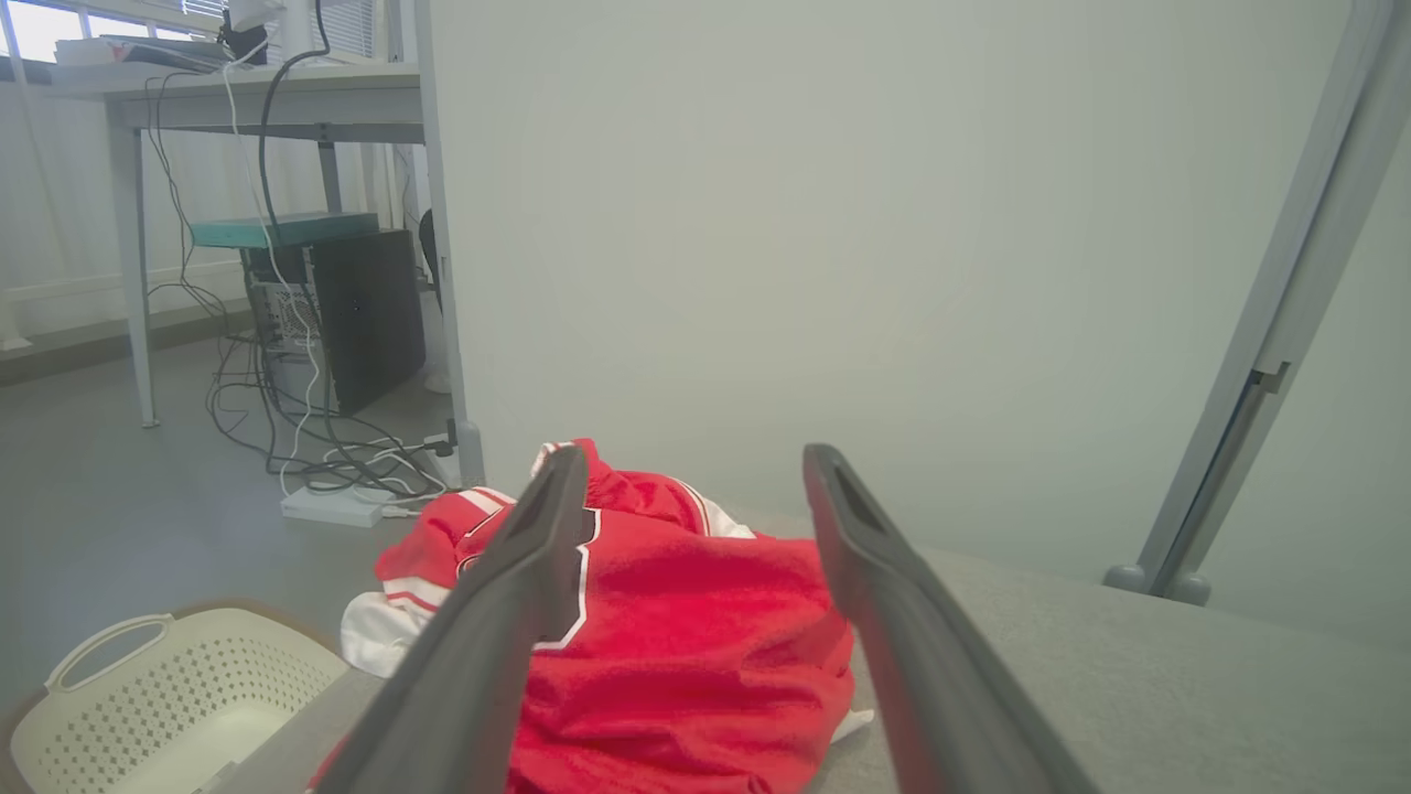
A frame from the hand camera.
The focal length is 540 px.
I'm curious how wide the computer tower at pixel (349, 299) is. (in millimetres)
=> ~486 mm
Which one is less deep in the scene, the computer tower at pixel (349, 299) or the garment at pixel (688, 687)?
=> the garment
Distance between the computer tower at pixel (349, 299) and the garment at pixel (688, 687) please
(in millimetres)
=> ~1622 mm
